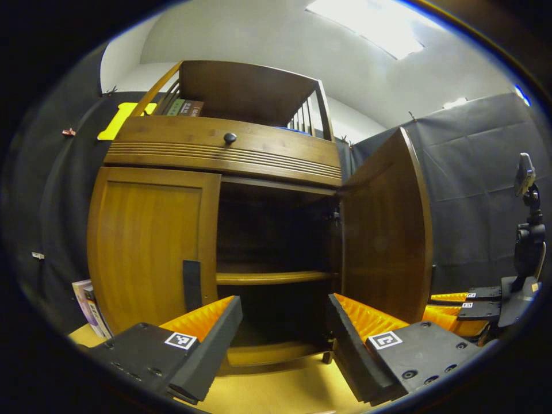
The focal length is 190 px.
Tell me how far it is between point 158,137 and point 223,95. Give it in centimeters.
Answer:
53.6cm
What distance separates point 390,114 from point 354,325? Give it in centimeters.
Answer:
276.4cm
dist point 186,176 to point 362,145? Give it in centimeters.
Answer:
138.4cm
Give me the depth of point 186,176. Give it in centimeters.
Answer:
32.1cm
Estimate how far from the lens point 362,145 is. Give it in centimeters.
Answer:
128.3cm
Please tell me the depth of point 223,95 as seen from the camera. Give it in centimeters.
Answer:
67.0cm
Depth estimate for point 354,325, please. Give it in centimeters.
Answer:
8.2cm
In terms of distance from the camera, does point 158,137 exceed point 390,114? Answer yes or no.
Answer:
no
